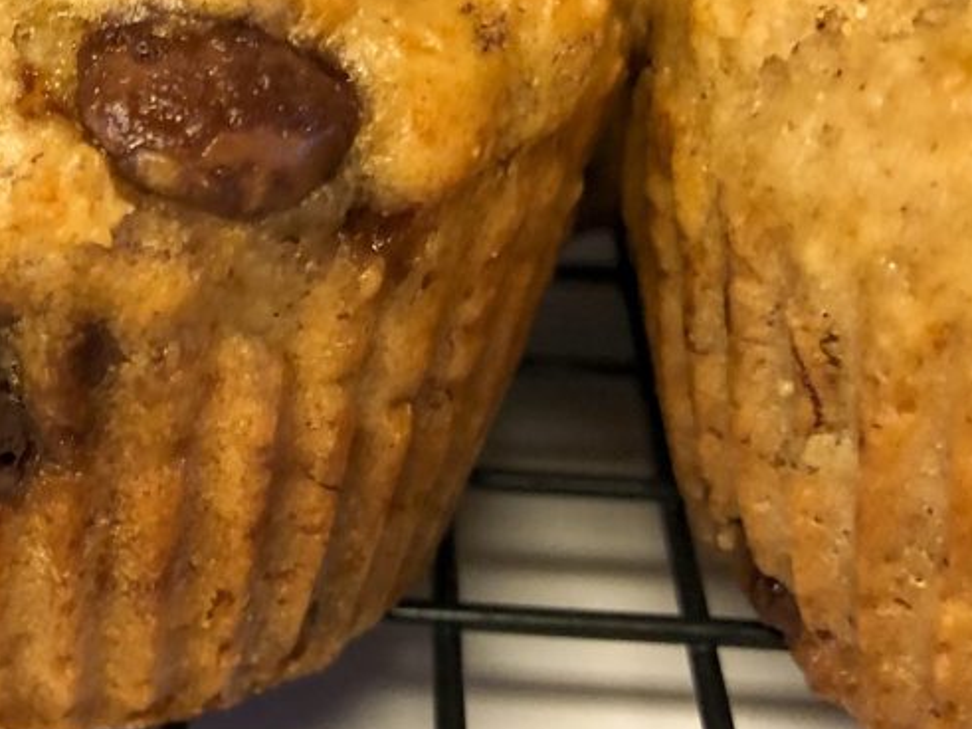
Can you tell how far the spot at pixel x=260, y=335 is from the camera, in centimeters?

15.7 centimeters

Find the real distance, not the image one, between the chocolate chip near x=214, y=113 and the chocolate chip muffin near x=46, y=161. (Unit: centimeters)

0.9 centimeters

Distance of the chocolate chip near x=214, y=113 from the lens, in centimeters?

14.7 centimeters

How far back from the lens is the chocolate chip muffin near x=46, y=161, in centimeters?

14.9 centimeters

What's the length of the vector from the spot at pixel x=398, y=147 to the spot at pixel x=125, y=86, in centimeters?

1.6 centimeters

What's the 3D distance the spot at pixel x=293, y=20 to the spot at pixel x=260, y=335, in centimeters?

1.7 centimeters

Let me know the depth of the spot at pixel x=125, y=86. (Unit: centimeters)

14.8 centimeters

What is the depth value of the spot at pixel x=398, y=147, in centimeters?

15.3 centimeters

